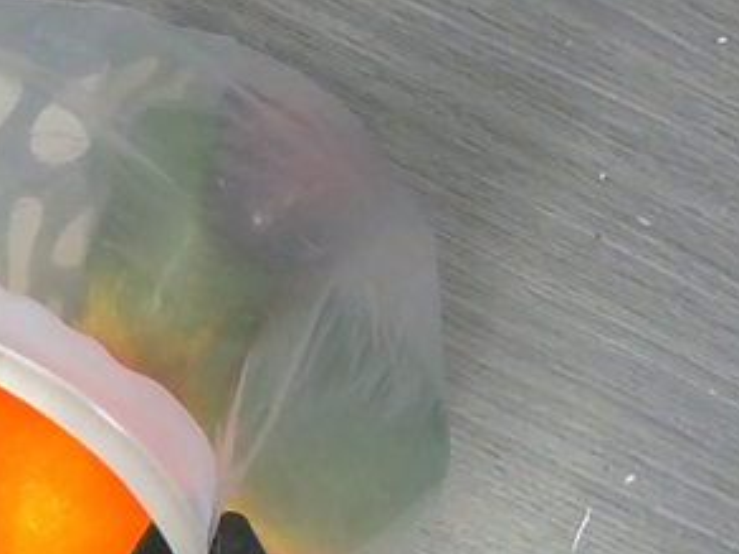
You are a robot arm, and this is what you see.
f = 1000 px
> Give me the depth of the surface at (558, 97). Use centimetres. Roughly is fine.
about 37 centimetres
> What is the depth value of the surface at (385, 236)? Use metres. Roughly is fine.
about 0.36 metres
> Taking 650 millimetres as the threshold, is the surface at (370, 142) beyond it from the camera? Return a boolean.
false
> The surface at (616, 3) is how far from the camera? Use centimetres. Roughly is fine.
about 37 centimetres
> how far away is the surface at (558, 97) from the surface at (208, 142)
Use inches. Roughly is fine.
about 5 inches
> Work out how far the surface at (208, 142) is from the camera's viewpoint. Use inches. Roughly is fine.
about 14 inches
